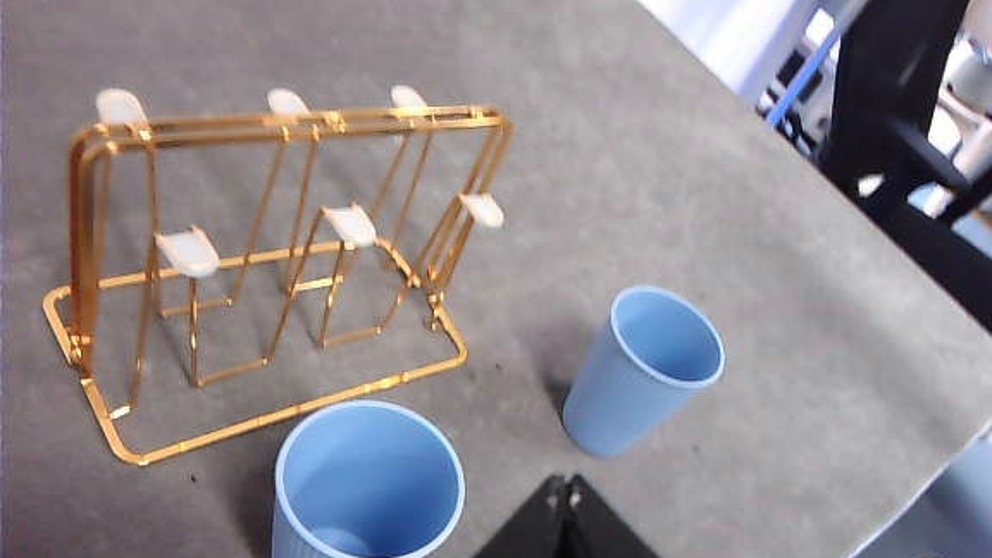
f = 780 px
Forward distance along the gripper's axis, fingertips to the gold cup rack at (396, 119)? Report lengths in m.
0.325 m
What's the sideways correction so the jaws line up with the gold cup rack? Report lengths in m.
left 0.090 m
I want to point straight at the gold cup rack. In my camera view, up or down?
up
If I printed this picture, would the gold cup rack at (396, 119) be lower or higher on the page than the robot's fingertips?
higher
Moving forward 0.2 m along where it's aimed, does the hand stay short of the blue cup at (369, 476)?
yes
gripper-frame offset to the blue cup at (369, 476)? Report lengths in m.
left 0.101 m, down 0.135 m, forward 0.241 m
